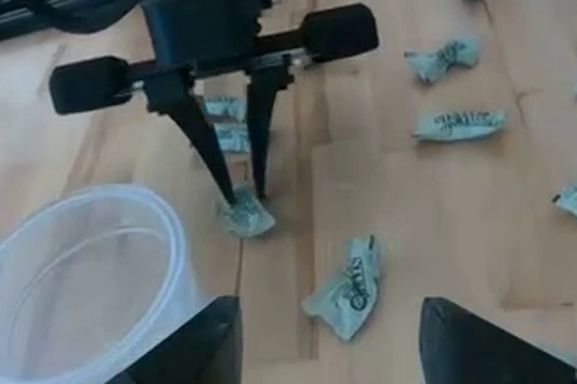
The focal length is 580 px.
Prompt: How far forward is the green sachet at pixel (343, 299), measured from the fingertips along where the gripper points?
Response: About 6.5 inches.

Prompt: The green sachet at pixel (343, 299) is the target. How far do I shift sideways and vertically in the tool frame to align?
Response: 0.8 inches to the right, then 3.2 inches down.

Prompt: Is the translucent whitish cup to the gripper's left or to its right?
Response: Left.

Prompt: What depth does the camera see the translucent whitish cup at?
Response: About 14.0 inches.

